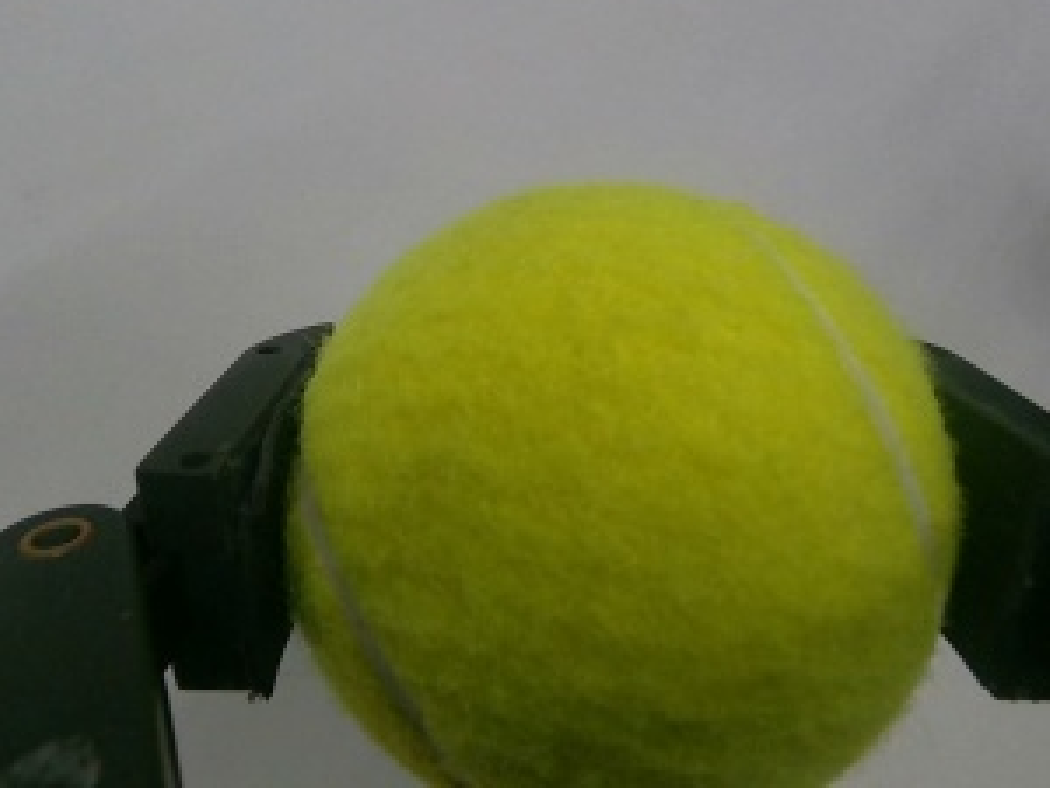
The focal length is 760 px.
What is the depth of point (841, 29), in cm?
24.5
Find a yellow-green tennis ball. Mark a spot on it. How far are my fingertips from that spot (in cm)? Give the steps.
Where the fingertips would meet: at (579, 381), depth ~ 11.2 cm
Yellow-green tennis ball: at (628, 513), depth ~ 5.2 cm
Forward = object depth - fingertip depth = 5.2 - 11.2 = -6.0 cm
Right of the fingertips ~ -0.2 cm
Down from the fingertips ~ 0.8 cm
Total distance = sqrt(forward**2 + right**2 + down**2) = sqrt((-6.0)**2 + (-0.2)**2 + 0.8**2) = 6.1 cm
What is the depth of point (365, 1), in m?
0.192
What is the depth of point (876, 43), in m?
0.249
